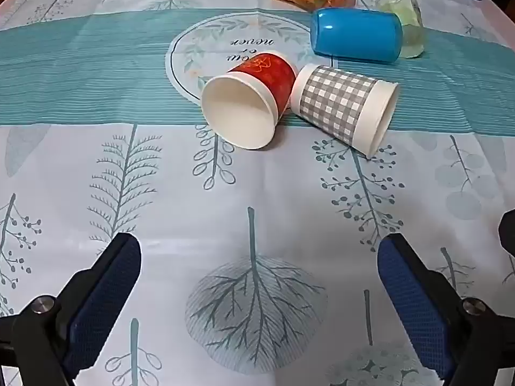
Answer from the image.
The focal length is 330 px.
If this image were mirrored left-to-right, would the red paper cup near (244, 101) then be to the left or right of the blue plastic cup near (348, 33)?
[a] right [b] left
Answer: a
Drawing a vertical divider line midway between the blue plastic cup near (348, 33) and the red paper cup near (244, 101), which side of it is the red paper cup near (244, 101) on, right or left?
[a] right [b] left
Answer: b
